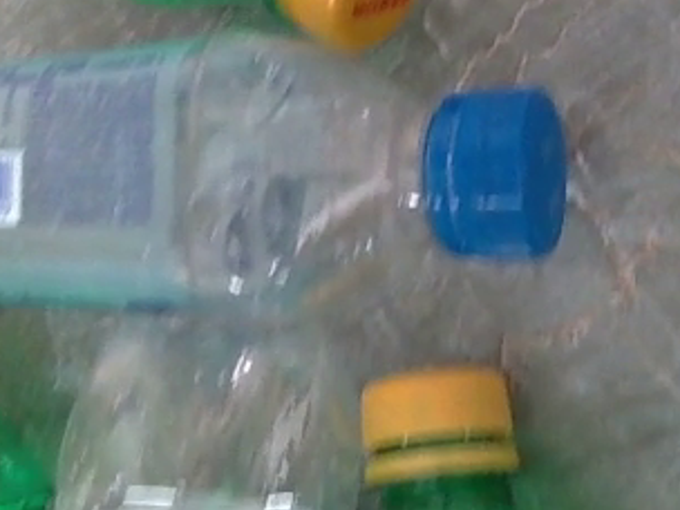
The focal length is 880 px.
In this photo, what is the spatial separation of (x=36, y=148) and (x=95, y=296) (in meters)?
0.032

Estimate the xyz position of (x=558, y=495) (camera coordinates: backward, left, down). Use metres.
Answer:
(-0.185, -0.045, 0.049)

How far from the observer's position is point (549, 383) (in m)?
0.186

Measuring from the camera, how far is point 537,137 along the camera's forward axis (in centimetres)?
15.4

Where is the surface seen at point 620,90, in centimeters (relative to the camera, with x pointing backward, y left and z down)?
(-17.9, -5.9, -3.4)

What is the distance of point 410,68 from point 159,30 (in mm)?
78

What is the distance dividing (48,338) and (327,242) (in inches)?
4.74

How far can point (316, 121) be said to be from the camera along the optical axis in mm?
166

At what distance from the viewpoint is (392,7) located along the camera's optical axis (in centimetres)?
17.7

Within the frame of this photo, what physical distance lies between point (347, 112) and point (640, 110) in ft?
0.203

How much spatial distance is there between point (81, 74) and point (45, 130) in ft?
0.045

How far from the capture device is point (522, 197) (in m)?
0.151

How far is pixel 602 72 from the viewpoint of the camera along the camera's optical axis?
0.181 metres

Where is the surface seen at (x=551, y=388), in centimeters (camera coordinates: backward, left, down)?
(-18.5, -4.4, 2.8)

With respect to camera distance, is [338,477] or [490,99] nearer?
[490,99]

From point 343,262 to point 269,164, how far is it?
0.024 m

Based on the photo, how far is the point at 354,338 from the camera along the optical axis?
0.208 m

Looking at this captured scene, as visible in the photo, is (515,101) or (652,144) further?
(652,144)

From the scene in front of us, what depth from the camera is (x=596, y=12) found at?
181mm

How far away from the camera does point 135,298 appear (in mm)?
175
